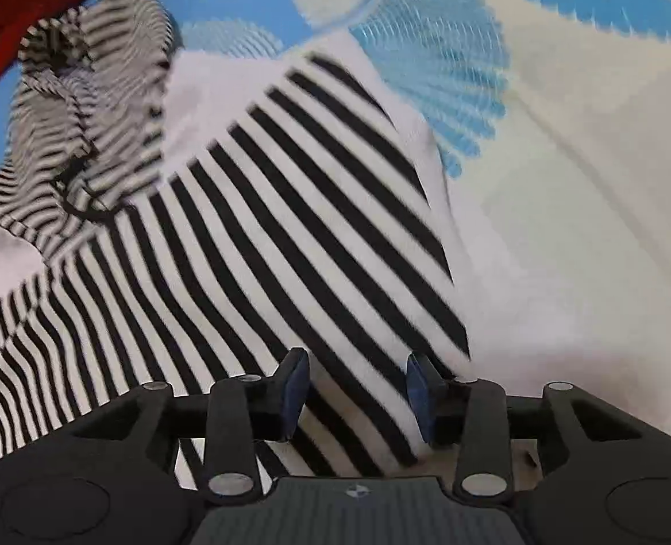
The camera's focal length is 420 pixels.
Looking at this photo, what's the depth of the striped fabric at column 259, row 242, in metres? Tell me briefly.
0.205 m from the camera.
How far away does the point at column 665, row 248 sit from the point where this was shot, in metres? Answer in a sentence.
That's 0.157 m.
What's the spatial distance between the striped fabric at column 259, row 242 and the point at column 295, row 38, in metres? Tell me briefly.
Just about 0.173 m.
